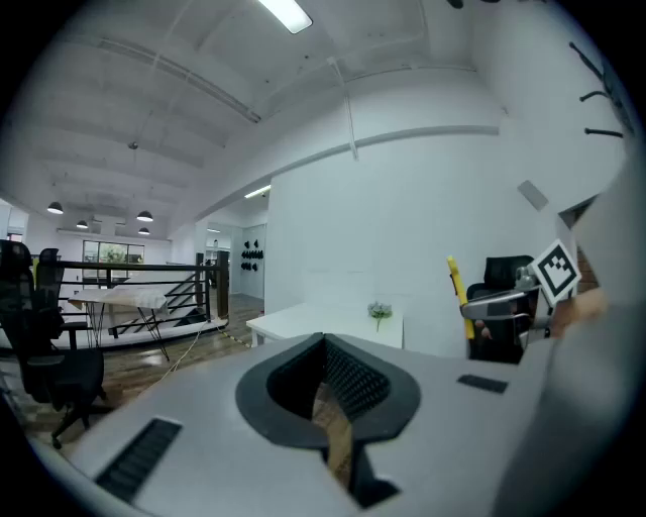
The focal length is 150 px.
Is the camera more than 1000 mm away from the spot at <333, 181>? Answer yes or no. yes
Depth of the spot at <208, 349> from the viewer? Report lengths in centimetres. 151.3
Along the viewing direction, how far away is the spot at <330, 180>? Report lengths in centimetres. 132.1
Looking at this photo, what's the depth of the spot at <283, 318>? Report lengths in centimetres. 92.7
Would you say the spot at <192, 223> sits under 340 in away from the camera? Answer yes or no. yes
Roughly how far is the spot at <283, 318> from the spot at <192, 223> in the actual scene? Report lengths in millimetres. 4762
